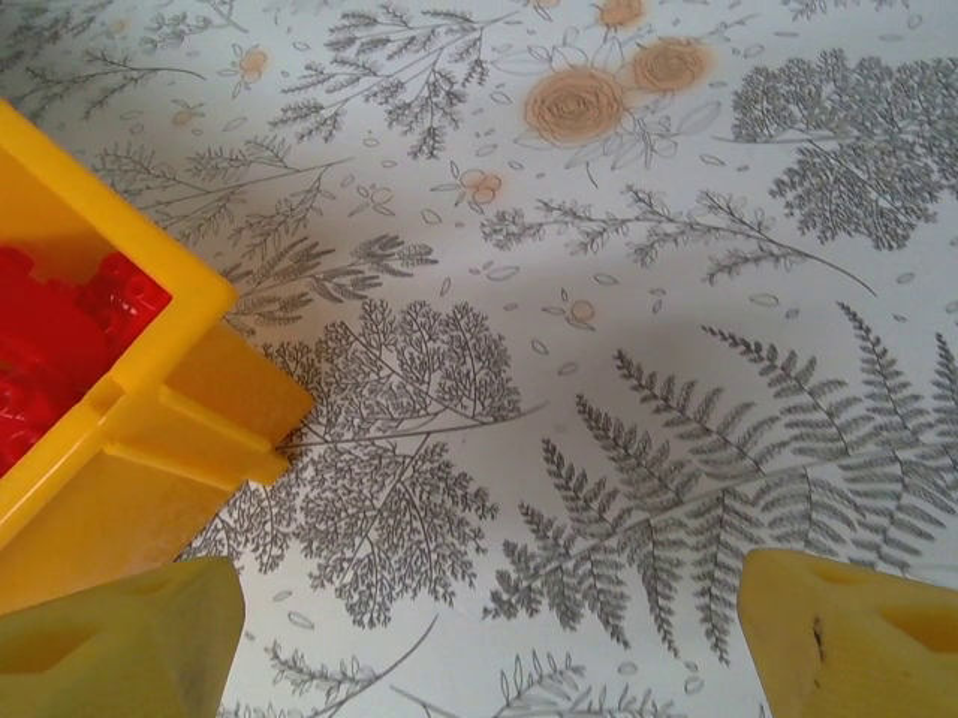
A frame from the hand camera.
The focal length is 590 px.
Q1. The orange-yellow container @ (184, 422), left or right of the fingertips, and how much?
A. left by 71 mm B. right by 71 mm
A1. A.

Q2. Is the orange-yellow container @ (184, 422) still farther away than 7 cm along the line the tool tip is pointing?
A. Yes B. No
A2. B.

